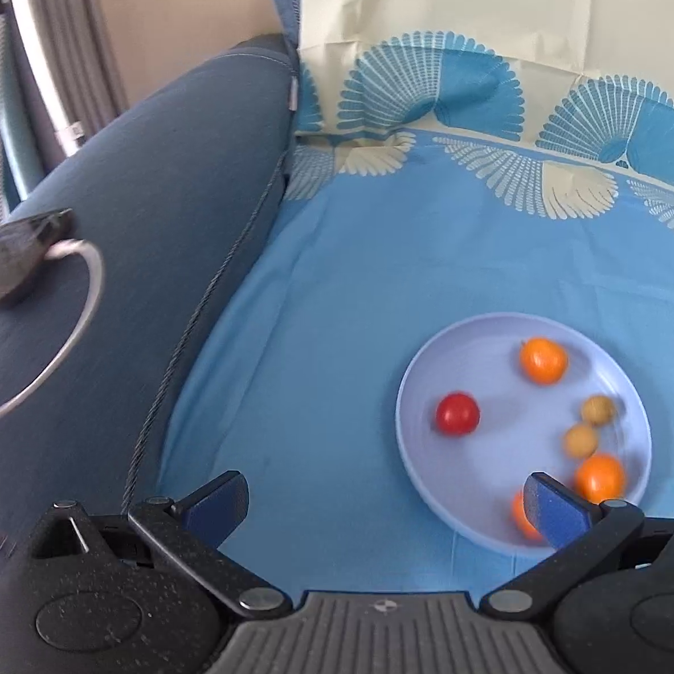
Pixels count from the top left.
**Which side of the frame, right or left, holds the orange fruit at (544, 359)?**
right

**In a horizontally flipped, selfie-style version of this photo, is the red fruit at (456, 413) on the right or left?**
left

